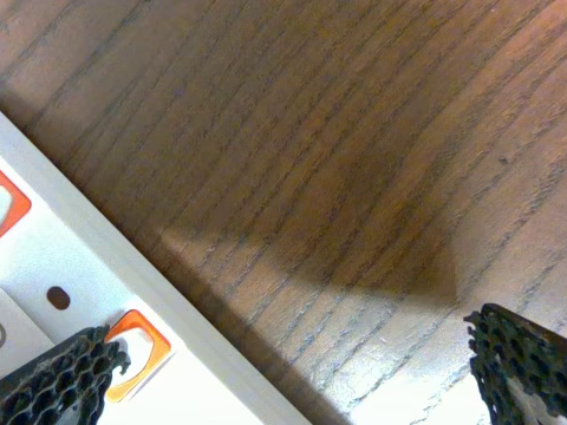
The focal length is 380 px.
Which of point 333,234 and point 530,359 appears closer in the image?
point 530,359

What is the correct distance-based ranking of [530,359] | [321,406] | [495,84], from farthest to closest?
1. [321,406]
2. [495,84]
3. [530,359]

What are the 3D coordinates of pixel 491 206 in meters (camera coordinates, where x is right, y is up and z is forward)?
(0.055, 0.002, 0.102)

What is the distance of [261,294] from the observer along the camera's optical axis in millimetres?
115

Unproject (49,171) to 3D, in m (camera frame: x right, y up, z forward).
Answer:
(-0.070, 0.012, 0.112)

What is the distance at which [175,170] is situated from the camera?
113 millimetres

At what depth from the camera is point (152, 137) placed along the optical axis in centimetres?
11.2

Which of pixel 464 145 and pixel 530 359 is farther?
pixel 464 145

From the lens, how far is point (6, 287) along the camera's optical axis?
98 mm

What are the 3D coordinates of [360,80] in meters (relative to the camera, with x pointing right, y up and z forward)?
(0.020, 0.035, 0.101)

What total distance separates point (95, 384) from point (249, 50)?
9.3cm

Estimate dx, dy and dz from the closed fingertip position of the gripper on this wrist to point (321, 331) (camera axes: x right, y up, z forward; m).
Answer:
(0.014, -0.001, 0.019)

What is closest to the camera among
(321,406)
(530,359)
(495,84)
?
(530,359)

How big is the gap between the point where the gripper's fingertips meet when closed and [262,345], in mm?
24

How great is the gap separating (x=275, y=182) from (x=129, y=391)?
0.069 meters

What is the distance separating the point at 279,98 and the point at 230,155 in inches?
0.82

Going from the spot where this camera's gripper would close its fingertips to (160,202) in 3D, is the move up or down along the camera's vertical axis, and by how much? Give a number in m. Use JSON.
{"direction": "up", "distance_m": 0.037}

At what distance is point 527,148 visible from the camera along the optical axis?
0.322 feet

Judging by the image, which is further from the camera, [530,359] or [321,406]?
[321,406]

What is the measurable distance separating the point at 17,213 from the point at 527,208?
0.442 feet

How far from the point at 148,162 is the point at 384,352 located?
9.0 cm

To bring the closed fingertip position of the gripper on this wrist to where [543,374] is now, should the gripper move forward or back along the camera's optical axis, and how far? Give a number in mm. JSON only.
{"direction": "back", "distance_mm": 24}

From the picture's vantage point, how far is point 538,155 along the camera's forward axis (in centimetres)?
9.8

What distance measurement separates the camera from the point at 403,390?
11.4cm

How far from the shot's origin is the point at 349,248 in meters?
0.109

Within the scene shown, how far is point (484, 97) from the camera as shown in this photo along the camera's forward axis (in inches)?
3.85

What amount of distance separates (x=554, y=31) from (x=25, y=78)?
0.147m
